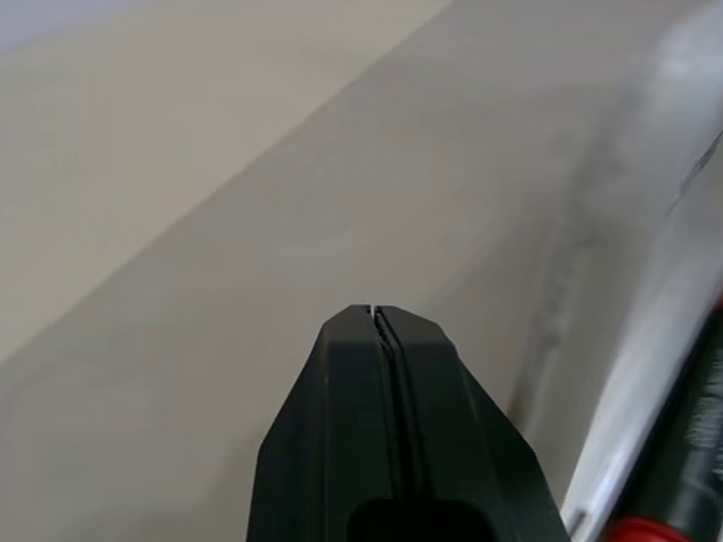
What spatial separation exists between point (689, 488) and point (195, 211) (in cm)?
23.8

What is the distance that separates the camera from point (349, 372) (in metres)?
0.07

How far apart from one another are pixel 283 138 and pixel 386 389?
312 millimetres

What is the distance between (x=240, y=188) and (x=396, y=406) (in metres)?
0.26

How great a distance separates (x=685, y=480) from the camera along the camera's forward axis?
131 mm

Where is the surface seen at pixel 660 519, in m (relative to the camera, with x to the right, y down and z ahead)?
(0.064, 0.053, 0.123)

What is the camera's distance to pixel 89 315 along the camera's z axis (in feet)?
0.74

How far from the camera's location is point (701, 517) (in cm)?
12.4

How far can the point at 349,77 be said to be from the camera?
0.45 meters

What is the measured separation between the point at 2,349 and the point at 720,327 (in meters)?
0.24

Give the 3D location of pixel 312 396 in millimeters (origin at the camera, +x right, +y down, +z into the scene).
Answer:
(-6, 15, 70)

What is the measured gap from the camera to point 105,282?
0.796 ft

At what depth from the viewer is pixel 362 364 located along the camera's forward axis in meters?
0.07

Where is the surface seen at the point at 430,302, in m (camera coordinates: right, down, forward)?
(0.025, 0.011, 0.212)

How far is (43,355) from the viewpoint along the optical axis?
0.677ft

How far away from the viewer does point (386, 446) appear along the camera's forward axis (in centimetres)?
6.2

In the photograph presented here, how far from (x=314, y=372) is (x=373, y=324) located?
0.55 inches

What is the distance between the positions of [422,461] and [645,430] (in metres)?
0.11
